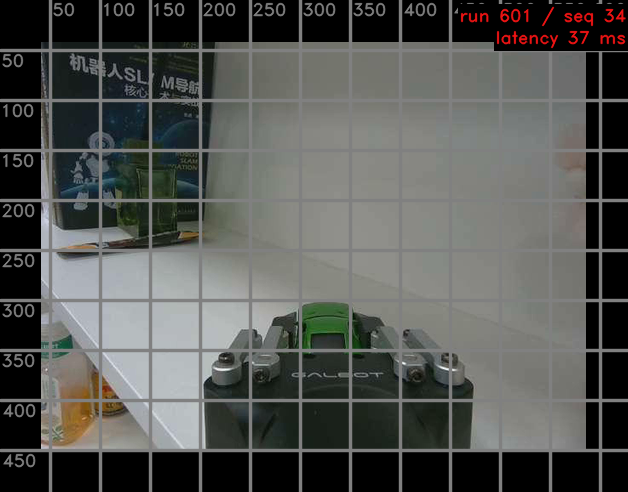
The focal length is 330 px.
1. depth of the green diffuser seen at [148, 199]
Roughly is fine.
39 cm
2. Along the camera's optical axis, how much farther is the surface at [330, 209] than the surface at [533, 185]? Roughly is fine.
13 cm
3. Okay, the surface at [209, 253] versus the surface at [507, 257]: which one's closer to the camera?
the surface at [507, 257]
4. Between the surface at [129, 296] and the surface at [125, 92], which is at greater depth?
the surface at [125, 92]
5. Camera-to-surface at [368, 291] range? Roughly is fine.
31 cm
